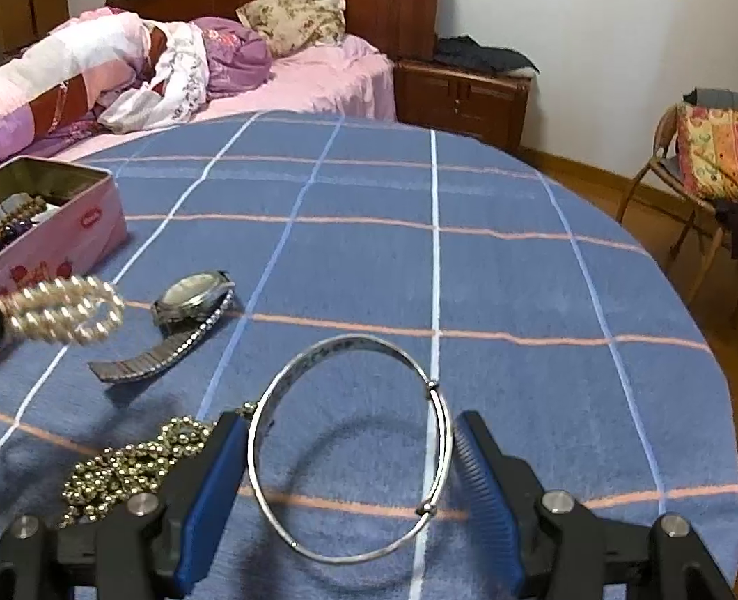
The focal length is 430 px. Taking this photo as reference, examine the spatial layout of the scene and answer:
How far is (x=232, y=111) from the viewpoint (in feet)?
3.169

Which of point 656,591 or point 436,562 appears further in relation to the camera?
point 436,562

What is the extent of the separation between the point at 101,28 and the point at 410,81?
1.132 meters

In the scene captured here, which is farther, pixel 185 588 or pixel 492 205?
pixel 492 205

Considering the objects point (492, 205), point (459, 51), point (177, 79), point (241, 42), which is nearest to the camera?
point (492, 205)

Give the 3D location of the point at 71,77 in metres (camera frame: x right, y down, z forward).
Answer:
(-0.684, -0.531, 0.719)

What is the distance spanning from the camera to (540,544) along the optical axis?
0.217ft

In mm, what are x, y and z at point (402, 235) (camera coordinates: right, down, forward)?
(20, -39, 258)

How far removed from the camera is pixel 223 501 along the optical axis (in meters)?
0.087

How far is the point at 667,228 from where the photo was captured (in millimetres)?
1539

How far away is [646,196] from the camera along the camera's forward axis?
1.748 meters

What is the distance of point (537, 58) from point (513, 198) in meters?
1.779

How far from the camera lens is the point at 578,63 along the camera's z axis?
60.54 inches

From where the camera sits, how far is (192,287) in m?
0.196

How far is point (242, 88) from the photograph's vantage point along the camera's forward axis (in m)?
1.102

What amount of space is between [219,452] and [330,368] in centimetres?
9.0

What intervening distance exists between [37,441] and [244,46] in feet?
4.194
